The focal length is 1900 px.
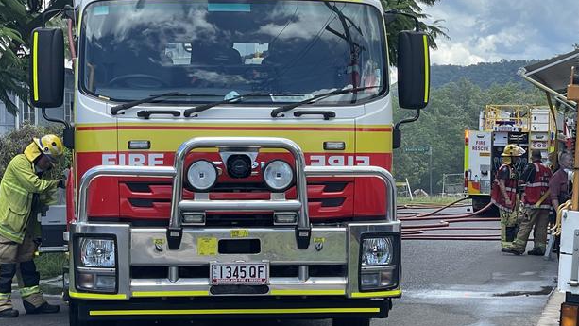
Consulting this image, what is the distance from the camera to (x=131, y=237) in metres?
12.4

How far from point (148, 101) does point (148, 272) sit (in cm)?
120

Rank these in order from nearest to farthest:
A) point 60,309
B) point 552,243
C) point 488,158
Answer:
1. point 60,309
2. point 552,243
3. point 488,158

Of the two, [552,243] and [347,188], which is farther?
[552,243]

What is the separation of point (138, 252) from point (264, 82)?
1.75m

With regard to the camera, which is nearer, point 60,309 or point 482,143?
point 60,309

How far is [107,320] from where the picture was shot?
13.8 m

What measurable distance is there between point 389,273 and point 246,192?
1.12 meters

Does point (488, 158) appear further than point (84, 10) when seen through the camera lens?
Yes

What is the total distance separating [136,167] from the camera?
12624mm

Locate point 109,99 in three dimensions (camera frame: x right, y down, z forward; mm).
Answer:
(-1237, -434, 13062)

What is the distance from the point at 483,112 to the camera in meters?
54.5

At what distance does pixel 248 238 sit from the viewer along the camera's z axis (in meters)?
12.6

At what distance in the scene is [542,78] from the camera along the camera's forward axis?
19971mm

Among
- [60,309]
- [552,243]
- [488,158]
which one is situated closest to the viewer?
[60,309]

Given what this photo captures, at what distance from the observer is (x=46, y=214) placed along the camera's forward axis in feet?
58.8

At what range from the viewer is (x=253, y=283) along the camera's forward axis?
497 inches

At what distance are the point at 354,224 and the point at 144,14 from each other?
2240 millimetres

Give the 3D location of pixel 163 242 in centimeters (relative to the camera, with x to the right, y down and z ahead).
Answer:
(-82, 52, 1246)

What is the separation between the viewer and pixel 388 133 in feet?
44.3

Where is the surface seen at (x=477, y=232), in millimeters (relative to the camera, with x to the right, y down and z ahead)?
(3738, 1390, 37877)

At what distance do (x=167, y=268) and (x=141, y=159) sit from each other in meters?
0.80

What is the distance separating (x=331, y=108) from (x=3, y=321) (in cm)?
567
